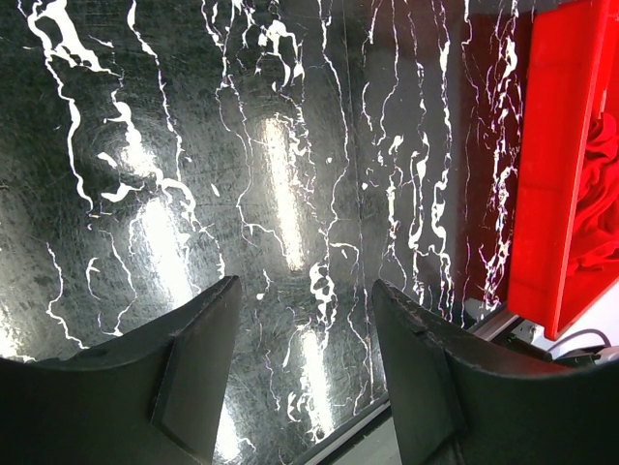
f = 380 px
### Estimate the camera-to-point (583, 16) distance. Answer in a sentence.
Point (583, 16) is at a depth of 0.391 meters.

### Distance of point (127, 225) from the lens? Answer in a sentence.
Along the camera's viewing axis, point (127, 225) is 0.234 meters out.

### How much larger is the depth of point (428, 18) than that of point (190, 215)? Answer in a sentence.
Subtracting the depth of point (190, 215) from that of point (428, 18) gives 0.087 meters.

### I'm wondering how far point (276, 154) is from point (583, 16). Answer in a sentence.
The distance of point (583, 16) from point (276, 154) is about 0.370 meters.

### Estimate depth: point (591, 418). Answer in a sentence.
The depth of point (591, 418) is 0.038 meters.

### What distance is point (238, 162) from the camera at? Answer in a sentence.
Point (238, 162) has a depth from the camera of 0.268 meters.

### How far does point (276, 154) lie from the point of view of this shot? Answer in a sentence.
The distance from the camera to point (276, 154) is 0.284 meters.

